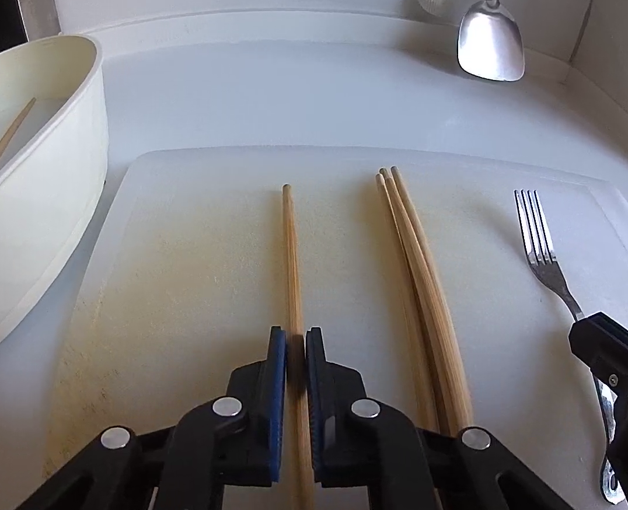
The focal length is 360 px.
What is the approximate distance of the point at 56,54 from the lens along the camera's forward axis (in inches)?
7.72

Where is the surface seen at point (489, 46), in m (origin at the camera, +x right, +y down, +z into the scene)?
(0.202, -0.233, 0.319)

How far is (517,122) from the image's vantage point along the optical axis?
29.7 centimetres

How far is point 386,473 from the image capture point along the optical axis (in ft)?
0.188

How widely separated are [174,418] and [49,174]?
0.356ft

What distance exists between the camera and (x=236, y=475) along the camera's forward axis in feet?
0.205

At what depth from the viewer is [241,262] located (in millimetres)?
157

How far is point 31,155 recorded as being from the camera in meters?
0.099

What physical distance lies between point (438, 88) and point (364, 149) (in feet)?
0.542

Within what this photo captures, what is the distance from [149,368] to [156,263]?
51 millimetres

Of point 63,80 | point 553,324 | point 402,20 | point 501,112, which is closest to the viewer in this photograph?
point 553,324

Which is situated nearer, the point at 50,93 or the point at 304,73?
the point at 50,93

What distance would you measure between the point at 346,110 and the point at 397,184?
110 mm

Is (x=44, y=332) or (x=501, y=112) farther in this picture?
(x=501, y=112)

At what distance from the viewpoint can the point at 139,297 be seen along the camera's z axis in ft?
0.465

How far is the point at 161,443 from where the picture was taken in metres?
0.070

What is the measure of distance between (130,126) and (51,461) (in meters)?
0.232

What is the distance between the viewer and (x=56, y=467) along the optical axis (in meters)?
0.091

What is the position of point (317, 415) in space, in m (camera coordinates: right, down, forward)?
(0.001, 0.038, 0.078)

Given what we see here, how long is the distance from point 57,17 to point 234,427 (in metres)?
0.498

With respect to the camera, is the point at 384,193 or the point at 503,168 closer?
the point at 384,193

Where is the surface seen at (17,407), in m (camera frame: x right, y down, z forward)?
(-0.131, 0.070, 0.108)

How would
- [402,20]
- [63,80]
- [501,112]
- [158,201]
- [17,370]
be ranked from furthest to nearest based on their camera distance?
[402,20]
[501,112]
[63,80]
[158,201]
[17,370]
